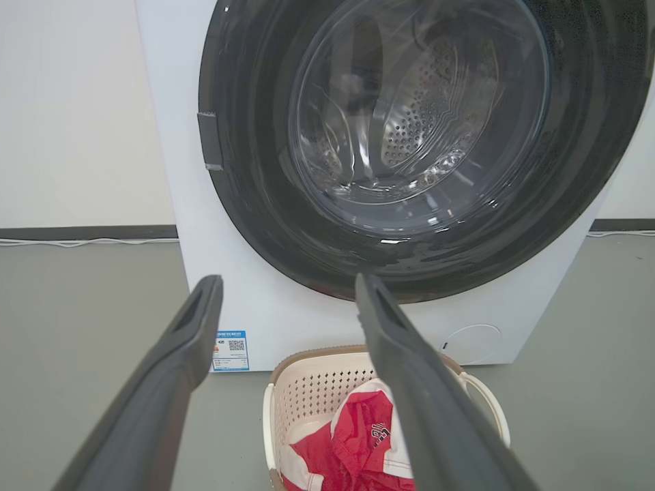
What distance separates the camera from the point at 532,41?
15.07 inches

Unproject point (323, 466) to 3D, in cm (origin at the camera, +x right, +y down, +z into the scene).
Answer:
(-0.6, 32.5, 47.1)

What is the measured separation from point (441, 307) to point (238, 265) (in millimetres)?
360

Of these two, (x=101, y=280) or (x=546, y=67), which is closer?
(x=546, y=67)

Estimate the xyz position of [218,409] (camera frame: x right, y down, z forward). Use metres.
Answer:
(-0.202, 0.305, 0.585)

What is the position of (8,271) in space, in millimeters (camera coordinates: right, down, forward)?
(-1007, 78, 928)

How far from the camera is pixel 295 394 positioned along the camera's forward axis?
557mm

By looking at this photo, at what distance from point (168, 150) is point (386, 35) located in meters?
0.294

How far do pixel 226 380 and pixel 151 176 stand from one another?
752 mm

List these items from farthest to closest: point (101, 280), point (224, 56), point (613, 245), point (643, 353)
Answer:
1. point (613, 245)
2. point (101, 280)
3. point (643, 353)
4. point (224, 56)

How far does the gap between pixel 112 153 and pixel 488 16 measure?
3.459 feet

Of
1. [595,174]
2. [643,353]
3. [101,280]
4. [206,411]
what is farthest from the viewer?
[101,280]

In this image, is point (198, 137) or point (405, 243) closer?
point (198, 137)

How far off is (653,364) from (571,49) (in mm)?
776

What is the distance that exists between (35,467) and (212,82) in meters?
0.659

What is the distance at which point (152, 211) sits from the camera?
1.127 metres

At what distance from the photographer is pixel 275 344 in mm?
598

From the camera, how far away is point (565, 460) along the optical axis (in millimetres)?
565

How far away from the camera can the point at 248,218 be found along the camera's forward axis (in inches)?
17.46

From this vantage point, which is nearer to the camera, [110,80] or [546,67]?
[546,67]

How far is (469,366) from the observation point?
71.9 centimetres

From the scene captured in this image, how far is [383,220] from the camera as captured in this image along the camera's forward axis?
1.658 feet

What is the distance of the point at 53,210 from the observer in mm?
1073
